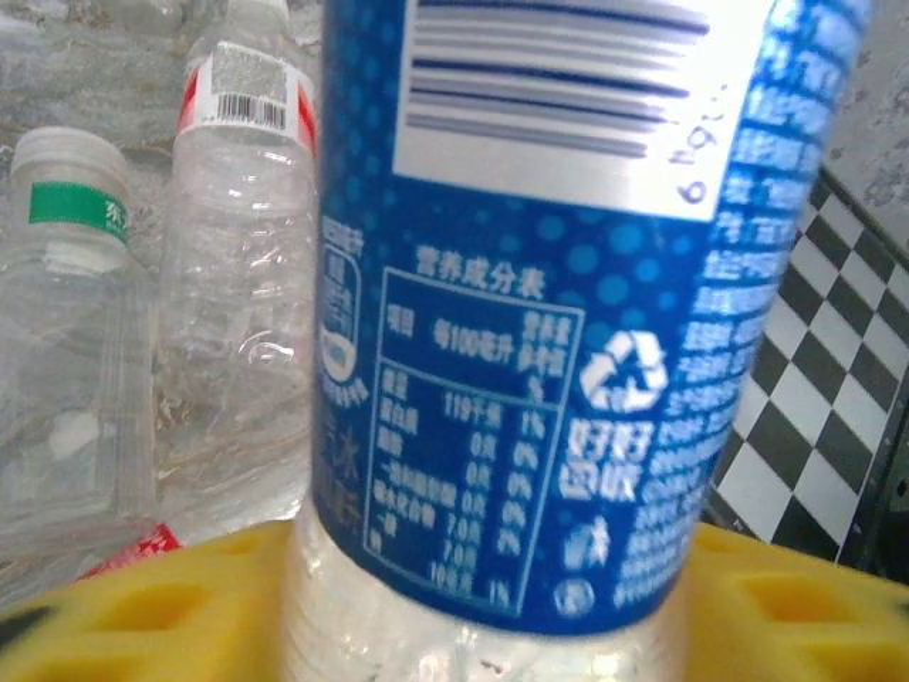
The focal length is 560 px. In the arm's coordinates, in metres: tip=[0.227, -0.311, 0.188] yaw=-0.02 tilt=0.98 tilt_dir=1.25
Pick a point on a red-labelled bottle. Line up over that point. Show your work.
Red-labelled bottle: at (235, 257)
Where the gripper would land: (469, 551)
Error right in the image ≈ -0.052 m
Error up in the image ≈ 0.124 m
Image right, in the arm's axes = (cos(yaw), sin(yaw)) = (cos(-0.02), sin(-0.02)) = (1.000, -0.020)
Image up, in the arm's axes = (-sin(yaw), cos(yaw)) = (0.020, 1.000)
Move = error right * image right + error up * image up = -0.052 * (1.000, -0.020) + 0.124 * (0.020, 1.000) = (-0.050, 0.125) m
New position = tip + move = (0.227, -0.311) + (-0.050, 0.125) = (0.177, -0.186) m
Distance to move = sqrt((-0.050)^2 + 0.125^2) = 0.135 m
Lined up before moving (within 0.02 m)? 0.135 >= 0.02, so no
